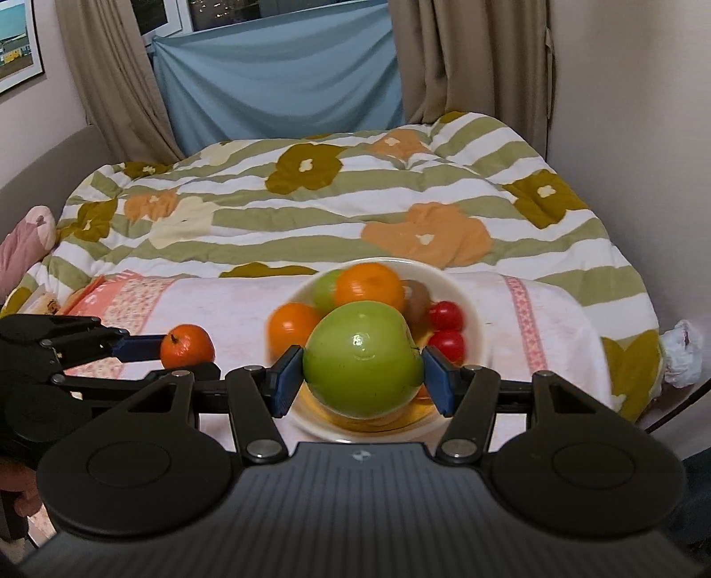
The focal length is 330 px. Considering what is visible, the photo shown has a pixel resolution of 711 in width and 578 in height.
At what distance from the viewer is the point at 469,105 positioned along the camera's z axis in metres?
1.068

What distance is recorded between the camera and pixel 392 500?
44 millimetres

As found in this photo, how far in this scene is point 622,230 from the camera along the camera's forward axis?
783 millimetres

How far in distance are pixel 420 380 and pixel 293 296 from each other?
0.225 m

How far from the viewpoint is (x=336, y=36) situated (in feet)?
3.729

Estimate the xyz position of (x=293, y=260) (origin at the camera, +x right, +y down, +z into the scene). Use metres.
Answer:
(-0.144, -0.034, 0.712)

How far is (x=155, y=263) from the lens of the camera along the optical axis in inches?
31.51

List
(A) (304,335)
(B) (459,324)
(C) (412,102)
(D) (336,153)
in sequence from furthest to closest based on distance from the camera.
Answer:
1. (C) (412,102)
2. (D) (336,153)
3. (B) (459,324)
4. (A) (304,335)

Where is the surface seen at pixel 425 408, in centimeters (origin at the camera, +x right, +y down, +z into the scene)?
(5.3, 10.7, 25.1)

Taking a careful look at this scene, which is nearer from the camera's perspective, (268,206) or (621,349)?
(621,349)

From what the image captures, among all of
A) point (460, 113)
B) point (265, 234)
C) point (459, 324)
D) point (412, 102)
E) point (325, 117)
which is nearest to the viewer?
point (459, 324)

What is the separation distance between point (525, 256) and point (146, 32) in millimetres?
1842

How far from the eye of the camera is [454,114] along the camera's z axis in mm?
1047

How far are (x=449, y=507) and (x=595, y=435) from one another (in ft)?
0.123

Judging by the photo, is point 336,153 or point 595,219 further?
point 336,153

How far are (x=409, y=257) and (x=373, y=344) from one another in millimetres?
560

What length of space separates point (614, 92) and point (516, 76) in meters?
0.482

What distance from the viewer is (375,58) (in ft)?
3.932

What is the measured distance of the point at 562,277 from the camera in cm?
53.7

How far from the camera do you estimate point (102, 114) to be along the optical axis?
3.746 feet

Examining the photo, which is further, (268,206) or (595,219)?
(268,206)

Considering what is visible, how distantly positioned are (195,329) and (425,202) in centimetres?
68.2

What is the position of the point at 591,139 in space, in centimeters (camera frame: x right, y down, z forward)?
(78.7, -46.4, 85.5)
